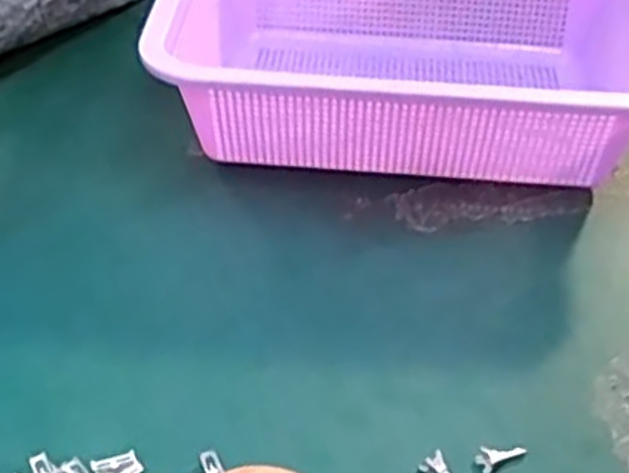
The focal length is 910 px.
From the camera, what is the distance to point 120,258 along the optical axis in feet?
1.414

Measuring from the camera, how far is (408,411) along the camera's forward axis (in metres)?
0.367

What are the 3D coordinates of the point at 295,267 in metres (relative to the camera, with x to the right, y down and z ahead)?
(-0.009, 0.015, 0.430)

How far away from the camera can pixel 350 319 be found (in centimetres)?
40.6

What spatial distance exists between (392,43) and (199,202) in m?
0.190

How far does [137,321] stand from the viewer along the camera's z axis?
15.95 inches

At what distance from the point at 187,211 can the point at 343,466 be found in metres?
0.167

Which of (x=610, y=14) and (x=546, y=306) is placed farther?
(x=610, y=14)

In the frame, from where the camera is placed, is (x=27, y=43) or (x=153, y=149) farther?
(x=27, y=43)

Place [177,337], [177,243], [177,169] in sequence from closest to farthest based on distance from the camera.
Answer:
[177,337] < [177,243] < [177,169]

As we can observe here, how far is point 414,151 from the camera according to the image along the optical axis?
46.9 centimetres

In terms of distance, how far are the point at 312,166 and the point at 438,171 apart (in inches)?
2.61

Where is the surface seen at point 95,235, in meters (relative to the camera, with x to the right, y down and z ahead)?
(-0.106, -0.001, 0.444)

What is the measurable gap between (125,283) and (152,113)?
0.142 m

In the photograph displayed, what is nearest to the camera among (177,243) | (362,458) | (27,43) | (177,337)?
(362,458)

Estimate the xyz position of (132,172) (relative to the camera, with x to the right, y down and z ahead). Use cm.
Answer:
(-9.6, -3.4, 48.6)

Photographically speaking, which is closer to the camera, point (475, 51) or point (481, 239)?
point (481, 239)

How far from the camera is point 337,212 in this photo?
0.464 m

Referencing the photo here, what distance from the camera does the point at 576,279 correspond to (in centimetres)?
42.6

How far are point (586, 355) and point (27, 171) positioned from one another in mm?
300

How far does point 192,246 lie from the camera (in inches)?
17.21

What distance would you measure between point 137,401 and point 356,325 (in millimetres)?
101

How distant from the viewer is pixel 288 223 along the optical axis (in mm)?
454
